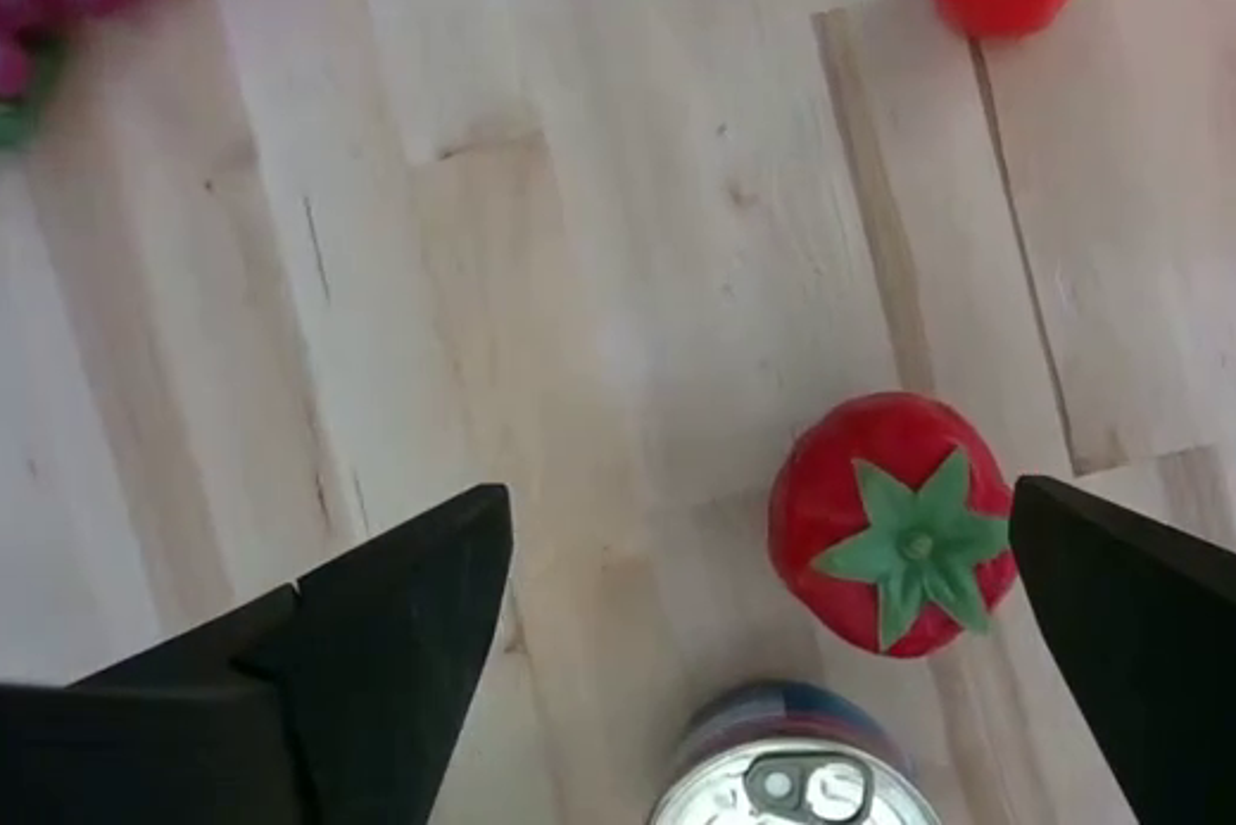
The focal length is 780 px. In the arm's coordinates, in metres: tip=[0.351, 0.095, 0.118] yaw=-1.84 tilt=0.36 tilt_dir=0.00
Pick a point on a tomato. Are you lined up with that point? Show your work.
Tomato: pixel (899, 521)
Going straight down, the gripper lands at: (782, 461)
Error right in the picture ≈ 0.027 m
Error up in the picture ≈ -0.011 m
Picture right, in the arm's axes = (cos(yaw), sin(yaw)) = (cos(-1.84), sin(-1.84)) = (-0.266, -0.964)
Picture up, in the arm's axes = (-sin(yaw), cos(yaw)) = (0.964, -0.266)
Move = error right * picture right + error up * picture up = 0.027 * (-0.266, -0.964) + (-0.011) * (0.964, -0.266) = (-0.018, -0.023) m
Goal = tip + move = (0.351, 0.095) + (-0.018, -0.023) = (0.333, 0.072) m
Distance to move = sqrt((-0.018)^2 + (-0.023)^2) = 0.029 m
Lined up (within 0.02 m)? 0.029 >= 0.02, so no
